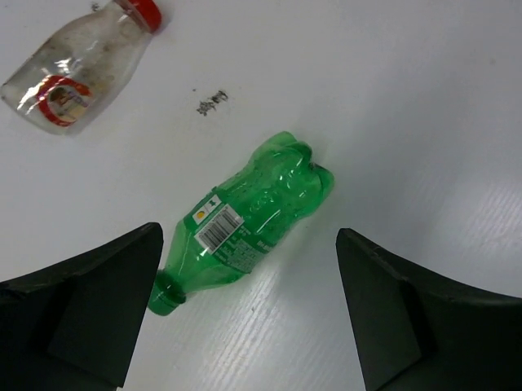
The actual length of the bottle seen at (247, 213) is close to 156 mm.
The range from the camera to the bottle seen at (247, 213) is 206 mm.
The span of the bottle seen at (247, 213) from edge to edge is 57 mm.
